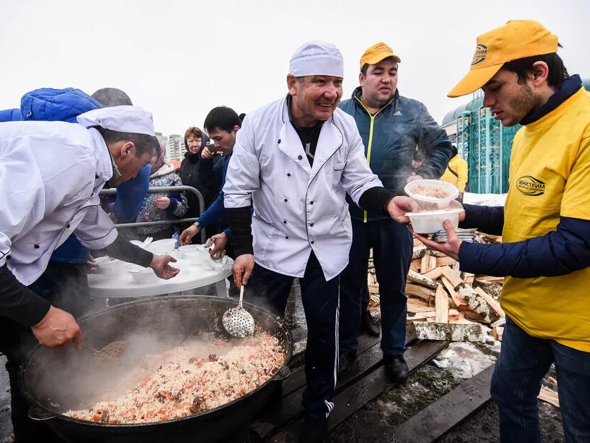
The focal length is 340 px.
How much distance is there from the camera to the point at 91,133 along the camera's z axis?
184 cm

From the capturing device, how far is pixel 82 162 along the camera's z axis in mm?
1637

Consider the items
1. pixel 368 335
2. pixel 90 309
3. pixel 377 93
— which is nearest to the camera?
pixel 90 309

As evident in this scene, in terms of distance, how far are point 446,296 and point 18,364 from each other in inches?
186

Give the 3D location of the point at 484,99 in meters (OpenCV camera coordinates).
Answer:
(1.08, -0.69, 2.00)

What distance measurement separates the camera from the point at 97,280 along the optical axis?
275 cm

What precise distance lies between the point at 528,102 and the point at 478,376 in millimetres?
2594

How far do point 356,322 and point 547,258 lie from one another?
7.10ft

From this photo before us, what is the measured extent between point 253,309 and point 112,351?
0.92 meters

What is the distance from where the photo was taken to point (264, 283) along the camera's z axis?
267 cm

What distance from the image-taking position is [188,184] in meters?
5.79

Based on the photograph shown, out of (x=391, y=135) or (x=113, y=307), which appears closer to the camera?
(x=113, y=307)

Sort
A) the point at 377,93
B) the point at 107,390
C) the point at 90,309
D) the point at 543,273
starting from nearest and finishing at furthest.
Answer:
1. the point at 543,273
2. the point at 107,390
3. the point at 90,309
4. the point at 377,93

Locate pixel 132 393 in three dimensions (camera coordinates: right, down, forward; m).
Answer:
(-0.92, 0.97, 1.91)

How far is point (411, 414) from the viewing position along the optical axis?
287 centimetres

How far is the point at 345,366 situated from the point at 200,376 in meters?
1.79

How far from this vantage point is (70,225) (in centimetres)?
189

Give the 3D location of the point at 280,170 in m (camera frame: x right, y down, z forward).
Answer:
(-0.11, -0.37, 2.50)

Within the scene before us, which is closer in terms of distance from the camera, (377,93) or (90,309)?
(90,309)

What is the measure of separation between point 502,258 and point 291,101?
1730 millimetres

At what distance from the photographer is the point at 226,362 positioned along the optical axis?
211 centimetres

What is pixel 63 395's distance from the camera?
6.09 ft
